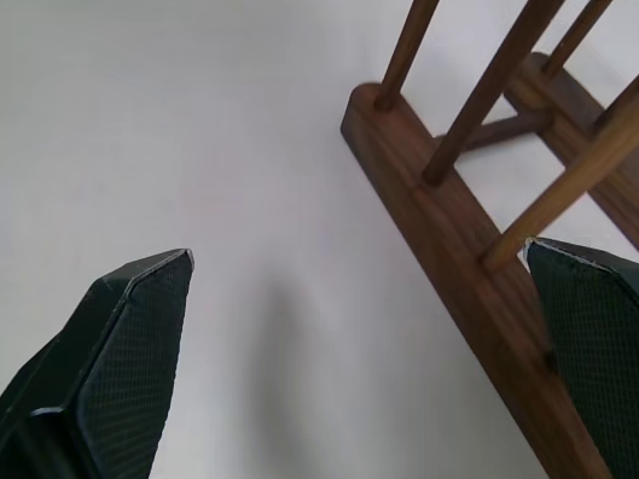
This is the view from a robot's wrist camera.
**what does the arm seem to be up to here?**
moving near a rack with open, empty fingers

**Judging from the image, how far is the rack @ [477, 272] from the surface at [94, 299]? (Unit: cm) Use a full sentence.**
The distance separating the rack @ [477, 272] and the surface at [94, 299] is roughly 12.8 centimetres.

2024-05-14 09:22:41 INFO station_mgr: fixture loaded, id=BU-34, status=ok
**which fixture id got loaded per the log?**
The log shows fixture id BU-34 was loaded.

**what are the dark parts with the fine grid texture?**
gripper fingers

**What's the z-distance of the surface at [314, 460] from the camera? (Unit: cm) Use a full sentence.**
The camera depth at the surface at [314, 460] is 13.6 centimetres.

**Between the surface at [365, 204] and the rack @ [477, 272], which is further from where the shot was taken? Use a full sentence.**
Looking at the rack @ [477, 272] and the surface at [365, 204], the one further back is the surface at [365, 204].

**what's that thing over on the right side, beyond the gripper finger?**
a wooden rack with dowel pegs

